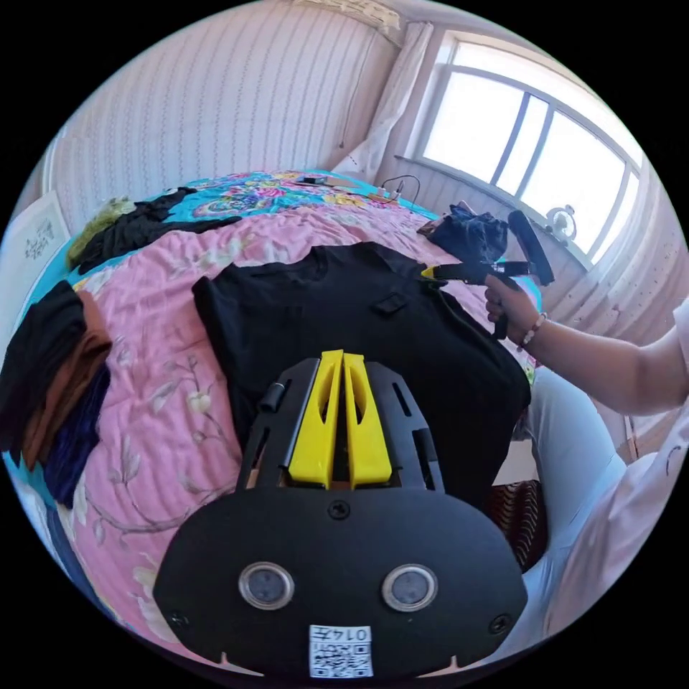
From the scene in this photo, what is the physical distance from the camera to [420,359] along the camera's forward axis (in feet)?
0.914

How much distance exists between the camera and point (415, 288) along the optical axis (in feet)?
1.247

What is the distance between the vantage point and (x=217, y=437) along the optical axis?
0.161m

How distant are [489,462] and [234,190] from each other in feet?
4.082

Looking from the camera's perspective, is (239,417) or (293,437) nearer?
(293,437)

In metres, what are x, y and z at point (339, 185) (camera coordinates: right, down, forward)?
(-0.048, -0.988, 0.953)

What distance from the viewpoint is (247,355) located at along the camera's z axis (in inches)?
8.56

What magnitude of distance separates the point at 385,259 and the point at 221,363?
37.3cm

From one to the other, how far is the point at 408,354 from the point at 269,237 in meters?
0.375

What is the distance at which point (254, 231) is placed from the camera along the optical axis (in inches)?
15.34

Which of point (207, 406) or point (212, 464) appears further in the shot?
point (207, 406)

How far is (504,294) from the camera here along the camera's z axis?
229 millimetres

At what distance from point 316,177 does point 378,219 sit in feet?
2.092

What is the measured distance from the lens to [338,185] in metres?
0.949

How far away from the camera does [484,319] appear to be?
39.1 centimetres

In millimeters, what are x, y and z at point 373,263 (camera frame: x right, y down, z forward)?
(55, -187, 396)

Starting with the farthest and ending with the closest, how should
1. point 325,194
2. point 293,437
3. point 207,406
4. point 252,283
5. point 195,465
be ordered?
point 325,194 → point 252,283 → point 207,406 → point 195,465 → point 293,437

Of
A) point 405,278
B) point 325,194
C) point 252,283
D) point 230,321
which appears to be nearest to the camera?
point 230,321

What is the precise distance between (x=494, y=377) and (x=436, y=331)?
13.6cm

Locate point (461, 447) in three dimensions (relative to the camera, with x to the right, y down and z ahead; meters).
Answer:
(0.145, 0.120, 0.215)

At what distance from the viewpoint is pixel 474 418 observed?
0.801 ft

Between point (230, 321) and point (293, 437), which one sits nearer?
point (293, 437)

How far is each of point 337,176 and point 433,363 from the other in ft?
5.365
